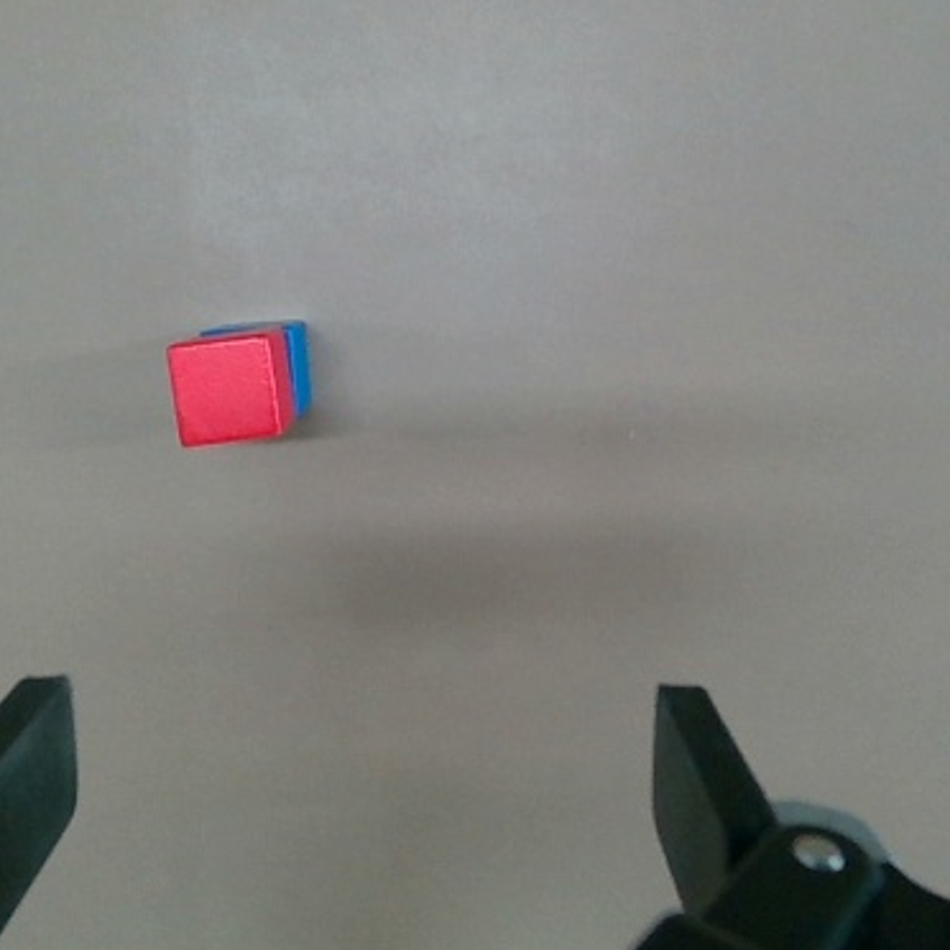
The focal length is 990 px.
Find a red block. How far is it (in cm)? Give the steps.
Location: (233, 394)
Edge pixels: (225, 339), (238, 440)
Apparent size = sqrt((238 - 225)^2 + (440 - 339)^2) = 102 px
Actual size: about 4.8 cm
Distance = focal length * actual size / apparent size = 990 * 4.8 / 102 = 46.6 cm
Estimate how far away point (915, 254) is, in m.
0.55
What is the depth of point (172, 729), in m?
0.58
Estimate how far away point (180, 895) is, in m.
0.59
